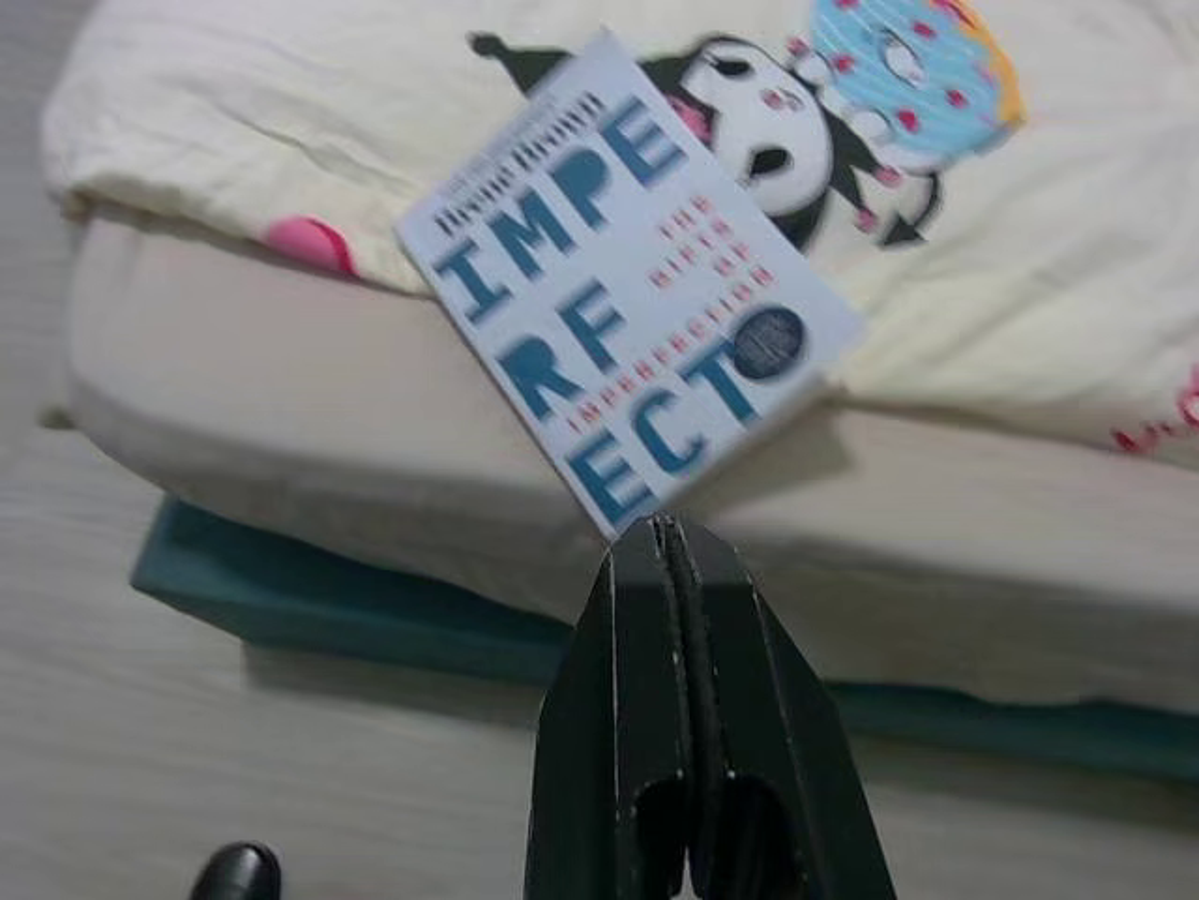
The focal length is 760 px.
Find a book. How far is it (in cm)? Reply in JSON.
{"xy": [626, 366], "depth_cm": 34.8}
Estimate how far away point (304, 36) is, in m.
0.424
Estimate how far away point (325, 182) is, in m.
0.399
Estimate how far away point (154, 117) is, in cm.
40.7
